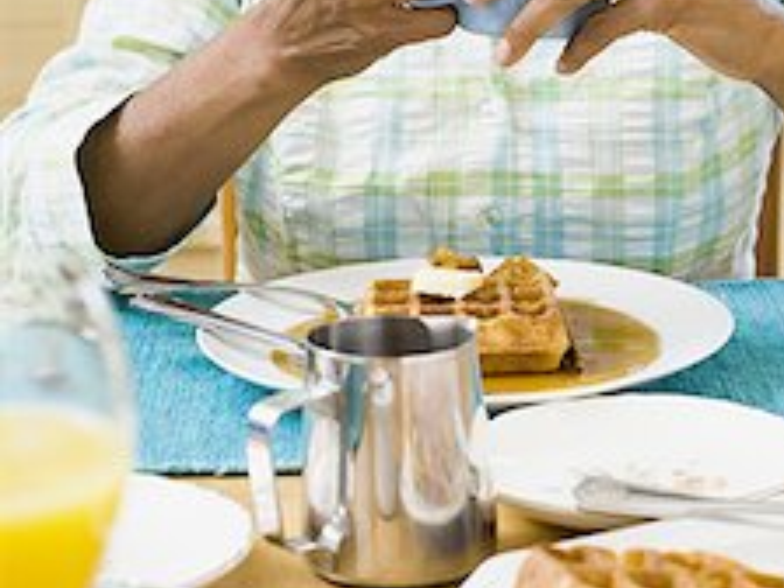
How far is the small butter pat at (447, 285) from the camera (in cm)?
149.4
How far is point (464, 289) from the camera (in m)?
1.43
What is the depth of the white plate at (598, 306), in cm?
152.1
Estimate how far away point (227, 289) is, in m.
1.52
